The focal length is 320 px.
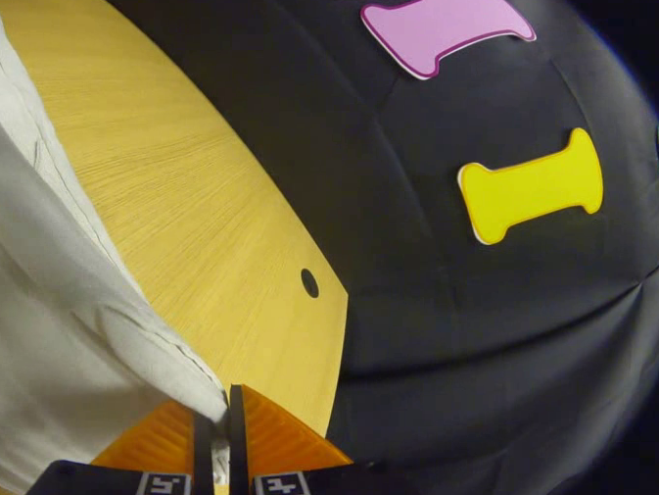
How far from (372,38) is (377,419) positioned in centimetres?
76.5

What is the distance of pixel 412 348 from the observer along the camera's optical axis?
0.62 metres

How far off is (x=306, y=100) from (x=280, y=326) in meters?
0.40

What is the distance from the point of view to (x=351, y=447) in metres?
0.55

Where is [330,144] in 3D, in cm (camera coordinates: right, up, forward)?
(1.2, 19.8, 52.0)

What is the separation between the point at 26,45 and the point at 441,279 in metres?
0.83

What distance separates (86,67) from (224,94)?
26.5 centimetres

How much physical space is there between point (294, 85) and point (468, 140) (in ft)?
0.99

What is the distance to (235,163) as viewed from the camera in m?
0.49

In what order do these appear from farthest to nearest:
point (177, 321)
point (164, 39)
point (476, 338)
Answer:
point (476, 338)
point (164, 39)
point (177, 321)

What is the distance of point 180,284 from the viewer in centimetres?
27.0

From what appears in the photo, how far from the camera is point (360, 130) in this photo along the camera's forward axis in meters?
0.49

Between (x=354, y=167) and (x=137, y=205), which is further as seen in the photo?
(x=354, y=167)

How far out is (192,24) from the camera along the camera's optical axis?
1.315 feet

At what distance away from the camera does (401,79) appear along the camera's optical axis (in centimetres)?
42.1

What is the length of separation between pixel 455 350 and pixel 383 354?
6.34 inches

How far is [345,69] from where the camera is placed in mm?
428

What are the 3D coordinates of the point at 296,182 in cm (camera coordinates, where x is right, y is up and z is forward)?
(-5.9, 13.8, 58.4)

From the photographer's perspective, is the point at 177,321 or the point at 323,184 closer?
the point at 177,321

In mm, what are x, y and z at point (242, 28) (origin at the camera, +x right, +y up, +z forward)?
(-102, 421, 400)

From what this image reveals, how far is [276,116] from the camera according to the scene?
50.6cm

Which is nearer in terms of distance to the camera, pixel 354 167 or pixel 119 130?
pixel 119 130

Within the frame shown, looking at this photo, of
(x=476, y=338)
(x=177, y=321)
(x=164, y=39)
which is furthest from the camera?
(x=476, y=338)
